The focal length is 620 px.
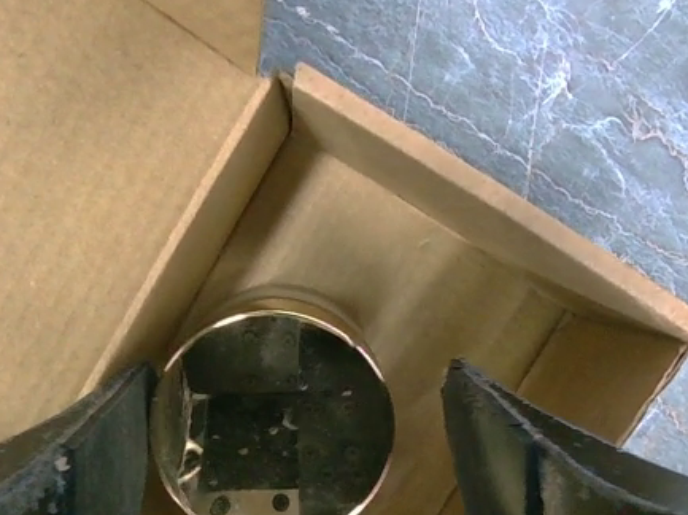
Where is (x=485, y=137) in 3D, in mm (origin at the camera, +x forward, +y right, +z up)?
(187, 41, 35)

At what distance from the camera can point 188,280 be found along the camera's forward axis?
0.15 metres

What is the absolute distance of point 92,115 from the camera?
0.11m

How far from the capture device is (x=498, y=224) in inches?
5.42

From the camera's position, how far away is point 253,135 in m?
0.13

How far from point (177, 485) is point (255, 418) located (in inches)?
0.91

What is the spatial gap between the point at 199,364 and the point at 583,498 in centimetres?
8.5

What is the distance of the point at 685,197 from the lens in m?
0.19

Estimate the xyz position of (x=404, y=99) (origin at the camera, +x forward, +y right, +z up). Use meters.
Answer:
(0.184, 0.017, 0.045)

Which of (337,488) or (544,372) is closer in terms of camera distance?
(337,488)

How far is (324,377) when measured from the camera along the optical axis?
143 mm

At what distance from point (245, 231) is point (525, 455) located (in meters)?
0.11

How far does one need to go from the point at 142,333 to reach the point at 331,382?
44mm

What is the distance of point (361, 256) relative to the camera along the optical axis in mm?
184

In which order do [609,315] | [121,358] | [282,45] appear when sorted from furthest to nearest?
1. [282,45]
2. [609,315]
3. [121,358]

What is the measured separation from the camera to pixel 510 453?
10.4 centimetres

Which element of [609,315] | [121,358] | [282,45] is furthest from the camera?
[282,45]

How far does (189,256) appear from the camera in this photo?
134 mm

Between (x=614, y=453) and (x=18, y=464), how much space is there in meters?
0.09

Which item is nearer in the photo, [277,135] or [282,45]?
[277,135]

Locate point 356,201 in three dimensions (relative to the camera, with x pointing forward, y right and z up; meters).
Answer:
(0.181, 0.003, 0.016)

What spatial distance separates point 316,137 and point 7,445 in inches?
4.10

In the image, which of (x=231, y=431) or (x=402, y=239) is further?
(x=402, y=239)
